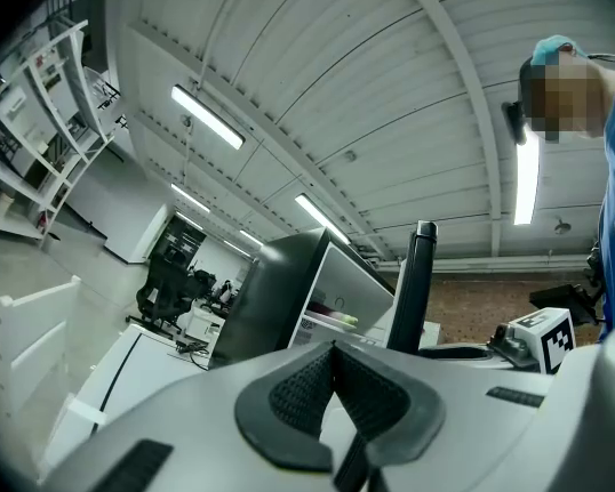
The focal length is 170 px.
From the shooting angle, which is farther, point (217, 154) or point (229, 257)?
point (229, 257)

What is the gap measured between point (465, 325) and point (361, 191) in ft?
8.367

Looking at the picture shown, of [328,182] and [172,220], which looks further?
[172,220]

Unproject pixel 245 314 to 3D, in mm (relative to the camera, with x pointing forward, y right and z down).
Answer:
(413, -161, 171)

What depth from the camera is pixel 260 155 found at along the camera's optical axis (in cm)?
249.6

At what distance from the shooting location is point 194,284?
278.4 centimetres

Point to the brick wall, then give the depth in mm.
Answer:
(479, 309), 1708 mm

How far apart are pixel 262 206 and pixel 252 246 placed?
157.0 centimetres

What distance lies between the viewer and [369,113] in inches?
54.42

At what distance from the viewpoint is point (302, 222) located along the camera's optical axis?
3.775 meters

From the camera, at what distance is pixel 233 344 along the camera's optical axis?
380 mm

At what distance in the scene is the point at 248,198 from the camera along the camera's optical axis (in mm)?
3679

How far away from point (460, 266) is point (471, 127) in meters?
2.012

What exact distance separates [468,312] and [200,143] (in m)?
5.230

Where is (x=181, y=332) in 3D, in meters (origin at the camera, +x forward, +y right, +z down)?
(2.250, -2.013, 1.305)

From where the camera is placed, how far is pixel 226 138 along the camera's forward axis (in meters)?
1.897

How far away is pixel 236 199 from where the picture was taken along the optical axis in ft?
12.644

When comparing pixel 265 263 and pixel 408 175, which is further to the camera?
pixel 408 175
